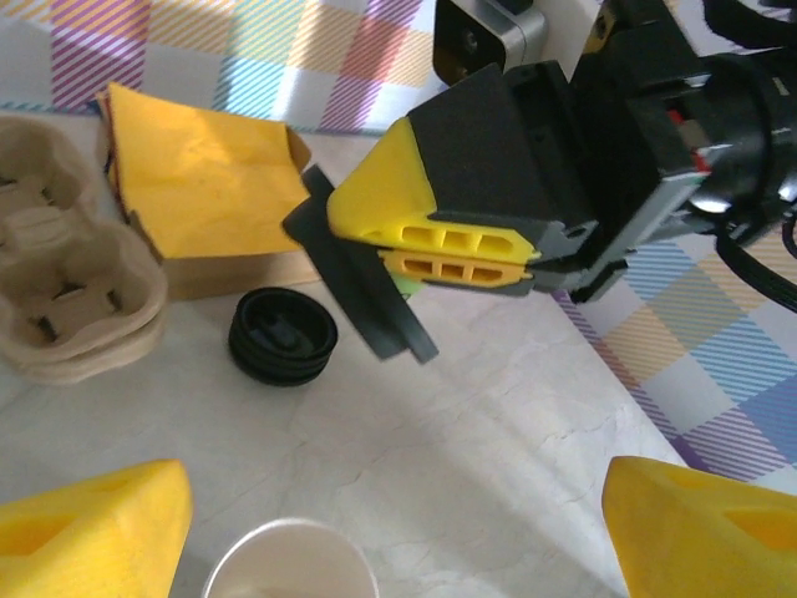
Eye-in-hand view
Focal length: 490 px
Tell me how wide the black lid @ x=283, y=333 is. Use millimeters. 84
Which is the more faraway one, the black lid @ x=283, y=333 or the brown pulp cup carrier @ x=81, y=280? black lid
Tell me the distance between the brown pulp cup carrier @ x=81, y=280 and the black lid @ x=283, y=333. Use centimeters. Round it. 16
